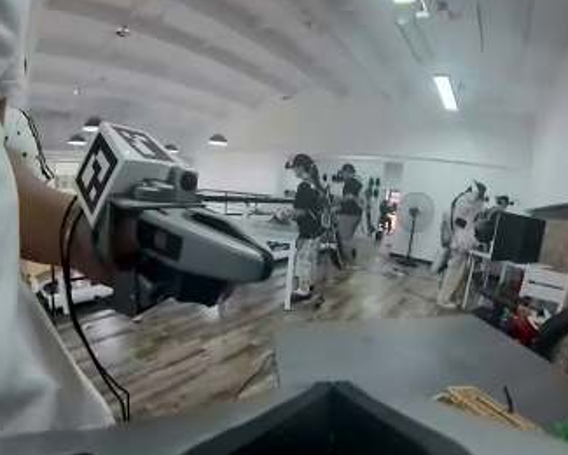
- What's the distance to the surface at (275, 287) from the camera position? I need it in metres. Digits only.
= 3.26
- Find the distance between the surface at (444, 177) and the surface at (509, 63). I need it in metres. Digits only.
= 2.57
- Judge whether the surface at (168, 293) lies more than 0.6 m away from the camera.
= Nope.
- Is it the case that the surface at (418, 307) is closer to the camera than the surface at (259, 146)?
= Yep.
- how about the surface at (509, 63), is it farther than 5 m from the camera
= Nope.
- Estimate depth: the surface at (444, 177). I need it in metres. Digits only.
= 4.59
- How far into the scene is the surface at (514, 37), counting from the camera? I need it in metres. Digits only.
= 1.85
